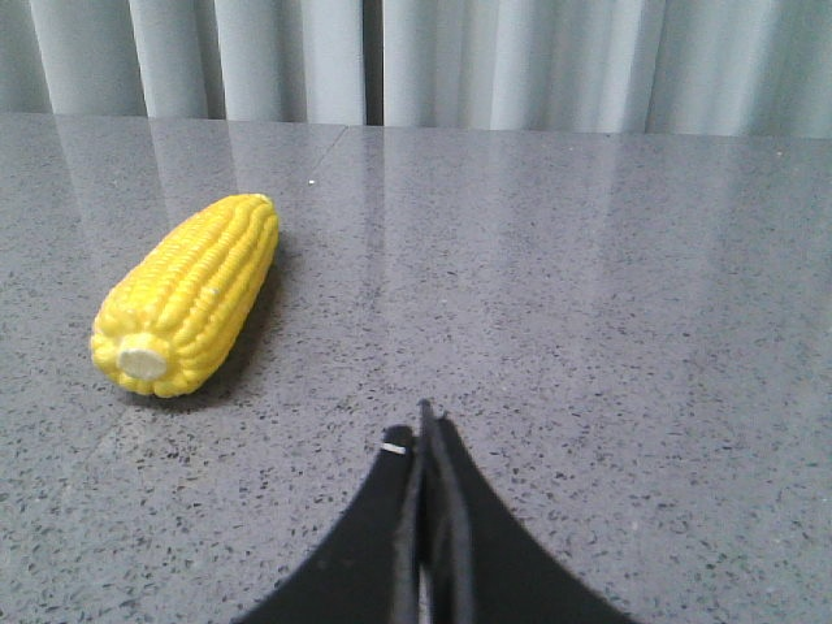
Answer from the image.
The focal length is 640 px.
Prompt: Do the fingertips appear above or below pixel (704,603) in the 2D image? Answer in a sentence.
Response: The fingertips appear above pixel (704,603) in the 2D image.

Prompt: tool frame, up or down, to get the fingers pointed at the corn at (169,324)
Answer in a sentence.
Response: In the gripper's frame, pointing straight at the corn at (169,324) requires the gripper to move down.

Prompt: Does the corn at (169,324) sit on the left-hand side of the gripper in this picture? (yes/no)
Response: yes

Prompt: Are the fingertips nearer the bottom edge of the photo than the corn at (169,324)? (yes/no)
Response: Yes.

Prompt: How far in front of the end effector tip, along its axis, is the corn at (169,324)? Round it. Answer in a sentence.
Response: Measured along the approach axis, the fingertips are short of the corn at (169,324) by 12 cm.

